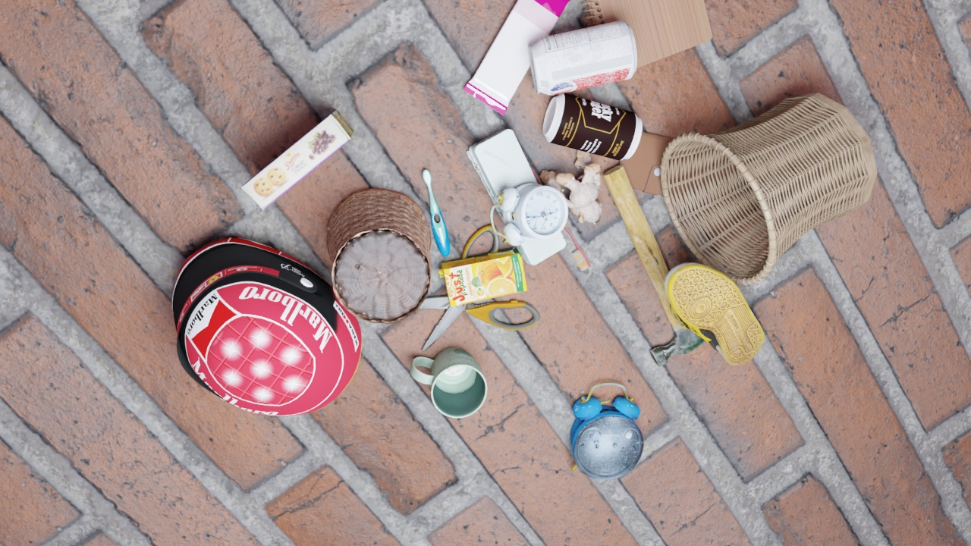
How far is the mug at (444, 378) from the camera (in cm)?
104.8
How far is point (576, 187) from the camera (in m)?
0.993
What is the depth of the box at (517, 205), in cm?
102.0
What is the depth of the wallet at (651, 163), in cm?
105.5
